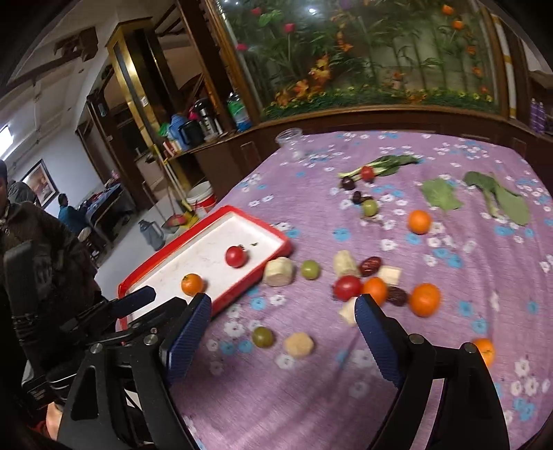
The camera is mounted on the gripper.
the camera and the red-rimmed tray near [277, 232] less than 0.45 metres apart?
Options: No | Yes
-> Yes
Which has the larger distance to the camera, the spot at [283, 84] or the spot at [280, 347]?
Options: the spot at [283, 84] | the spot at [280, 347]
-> the spot at [283, 84]
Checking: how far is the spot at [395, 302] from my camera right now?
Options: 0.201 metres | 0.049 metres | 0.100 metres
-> 0.201 metres
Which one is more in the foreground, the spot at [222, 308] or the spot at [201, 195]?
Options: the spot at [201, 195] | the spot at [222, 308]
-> the spot at [222, 308]
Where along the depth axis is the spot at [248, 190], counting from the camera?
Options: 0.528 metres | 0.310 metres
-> 0.528 metres
